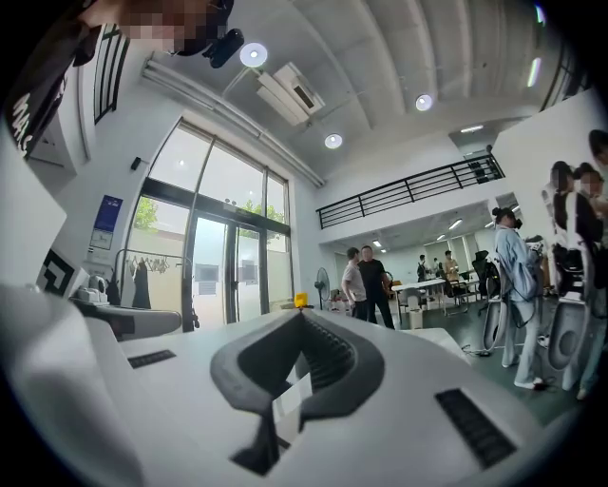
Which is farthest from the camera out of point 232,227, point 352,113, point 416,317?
point 352,113

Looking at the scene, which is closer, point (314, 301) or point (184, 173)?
point (184, 173)

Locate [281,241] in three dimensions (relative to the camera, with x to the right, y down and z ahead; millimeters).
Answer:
(-648, 39, 3897)

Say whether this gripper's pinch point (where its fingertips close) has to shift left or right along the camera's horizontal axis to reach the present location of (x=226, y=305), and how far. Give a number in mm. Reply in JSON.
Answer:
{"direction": "left", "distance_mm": 1386}

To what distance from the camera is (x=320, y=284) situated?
3.157 metres

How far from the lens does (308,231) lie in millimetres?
4461

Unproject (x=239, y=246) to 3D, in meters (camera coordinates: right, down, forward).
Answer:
(-1.342, 0.146, 2.795)

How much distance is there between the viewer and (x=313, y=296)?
3889mm

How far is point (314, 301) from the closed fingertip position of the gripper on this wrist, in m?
4.132

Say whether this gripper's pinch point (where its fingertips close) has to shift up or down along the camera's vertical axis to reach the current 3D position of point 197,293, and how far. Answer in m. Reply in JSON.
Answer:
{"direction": "down", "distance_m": 0.803}

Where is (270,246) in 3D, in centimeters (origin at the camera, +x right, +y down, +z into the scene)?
(-87.0, 17.7, 350.3)

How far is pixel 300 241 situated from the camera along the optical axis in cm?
404.7

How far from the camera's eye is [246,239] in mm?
2971

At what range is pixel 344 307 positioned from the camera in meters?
3.745

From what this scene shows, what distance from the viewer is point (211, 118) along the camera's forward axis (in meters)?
2.301

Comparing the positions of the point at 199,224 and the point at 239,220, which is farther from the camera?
the point at 239,220

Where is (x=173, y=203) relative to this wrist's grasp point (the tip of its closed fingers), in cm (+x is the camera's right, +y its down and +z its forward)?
(-220.3, -66.6, 176.0)

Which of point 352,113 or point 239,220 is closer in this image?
point 239,220

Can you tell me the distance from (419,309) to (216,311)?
136.54 inches

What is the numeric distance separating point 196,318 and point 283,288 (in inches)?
85.55

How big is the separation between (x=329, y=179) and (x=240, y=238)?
3.978 m

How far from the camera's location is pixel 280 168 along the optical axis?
4113 millimetres

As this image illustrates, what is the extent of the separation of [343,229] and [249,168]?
3.250 m

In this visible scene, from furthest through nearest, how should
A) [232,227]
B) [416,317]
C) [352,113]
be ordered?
[352,113]
[232,227]
[416,317]

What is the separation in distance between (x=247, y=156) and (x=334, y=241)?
3.643 metres

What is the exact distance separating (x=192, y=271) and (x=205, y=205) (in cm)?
118.8

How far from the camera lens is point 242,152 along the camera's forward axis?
3.264 m
